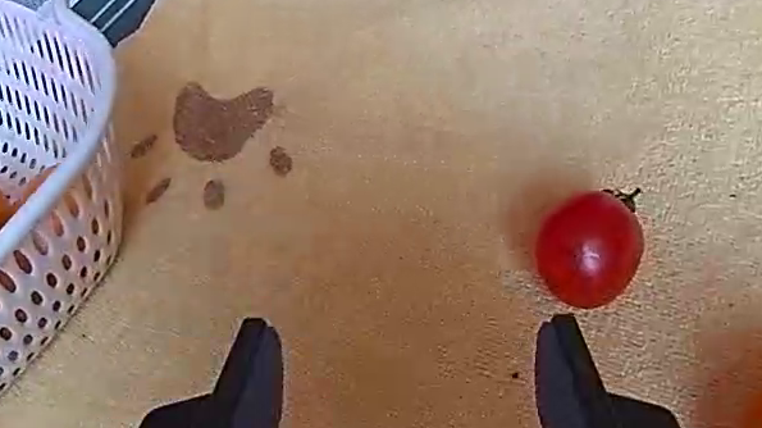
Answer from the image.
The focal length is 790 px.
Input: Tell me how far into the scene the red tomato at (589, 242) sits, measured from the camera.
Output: Around 18.5 cm.
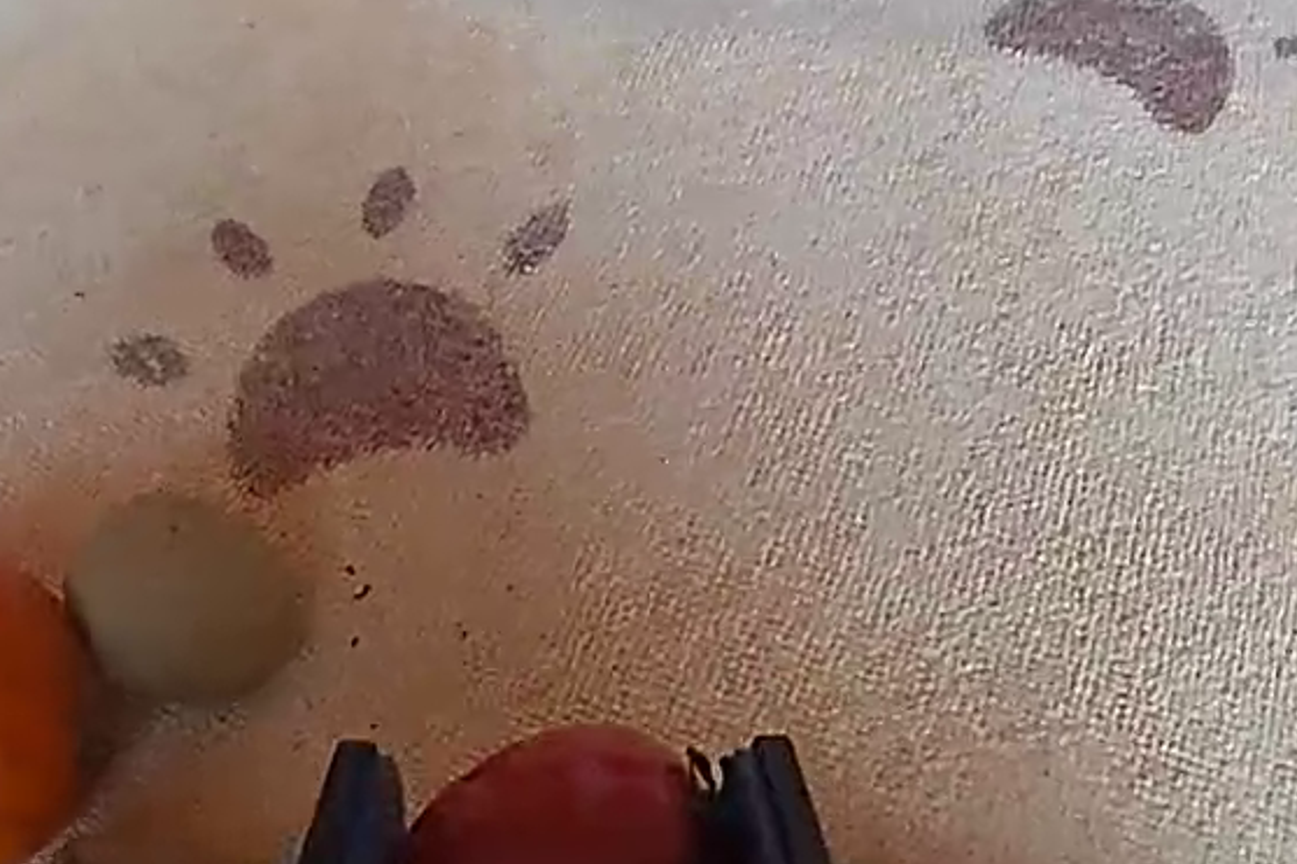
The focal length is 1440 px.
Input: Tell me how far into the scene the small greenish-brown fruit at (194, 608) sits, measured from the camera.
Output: Around 16.4 cm.
